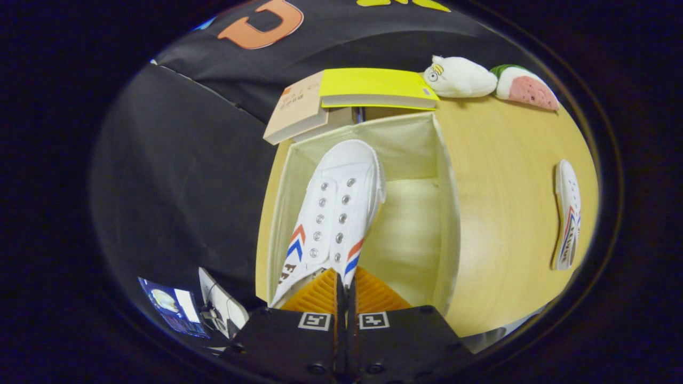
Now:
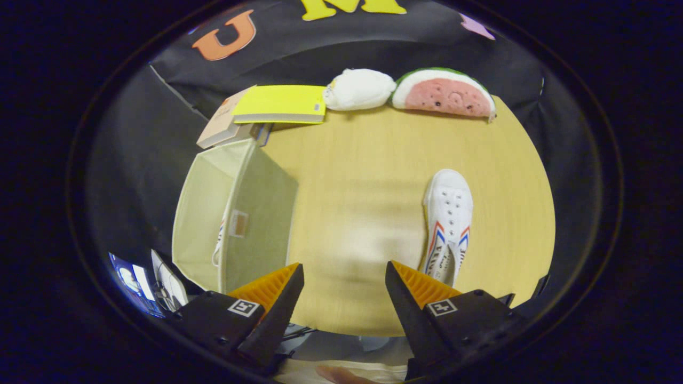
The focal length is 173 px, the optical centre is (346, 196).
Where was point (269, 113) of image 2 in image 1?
[376, 95]
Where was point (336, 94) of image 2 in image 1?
[448, 79]
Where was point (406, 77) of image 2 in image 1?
[501, 70]
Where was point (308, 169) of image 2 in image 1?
hidden
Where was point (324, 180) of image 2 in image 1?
[468, 174]
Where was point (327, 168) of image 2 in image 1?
[466, 161]
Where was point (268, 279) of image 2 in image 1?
on the gripper
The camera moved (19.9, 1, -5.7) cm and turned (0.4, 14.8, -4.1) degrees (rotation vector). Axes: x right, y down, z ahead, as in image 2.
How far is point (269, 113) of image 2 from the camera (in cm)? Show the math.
In image 1: (376, 95)
Lens distortion: too large to triangulate
Depth ≈ 35.5 cm
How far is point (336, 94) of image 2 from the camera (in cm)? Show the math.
In image 1: (448, 79)
Lens distortion: too large to triangulate
Depth ≈ 34.5 cm
